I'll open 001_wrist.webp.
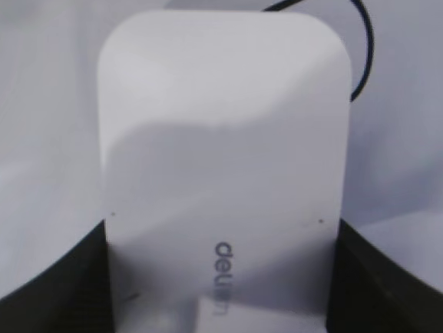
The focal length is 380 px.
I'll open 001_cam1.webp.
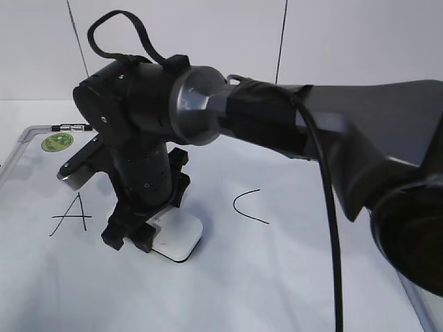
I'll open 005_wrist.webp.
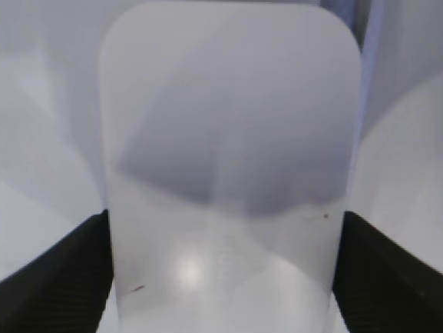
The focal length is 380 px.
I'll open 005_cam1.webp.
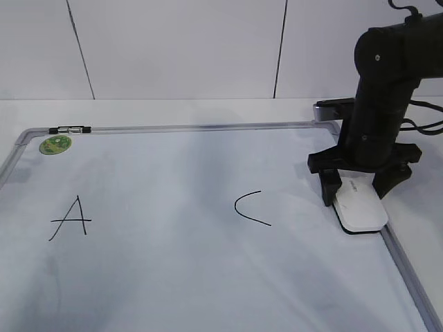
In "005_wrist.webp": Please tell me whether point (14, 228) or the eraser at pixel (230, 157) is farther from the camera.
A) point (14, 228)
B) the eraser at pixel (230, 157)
A
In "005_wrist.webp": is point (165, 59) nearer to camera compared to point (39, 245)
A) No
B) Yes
B
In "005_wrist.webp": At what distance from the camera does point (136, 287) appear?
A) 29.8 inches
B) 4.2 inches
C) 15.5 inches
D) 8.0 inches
B
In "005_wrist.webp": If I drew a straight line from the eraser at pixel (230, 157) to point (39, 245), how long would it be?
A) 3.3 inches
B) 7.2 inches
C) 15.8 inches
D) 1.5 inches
A
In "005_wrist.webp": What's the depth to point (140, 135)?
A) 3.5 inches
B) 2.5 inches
A
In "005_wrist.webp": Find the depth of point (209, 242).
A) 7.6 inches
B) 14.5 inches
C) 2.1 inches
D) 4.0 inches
D
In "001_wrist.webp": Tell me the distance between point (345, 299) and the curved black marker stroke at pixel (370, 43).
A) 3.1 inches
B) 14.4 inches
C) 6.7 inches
A
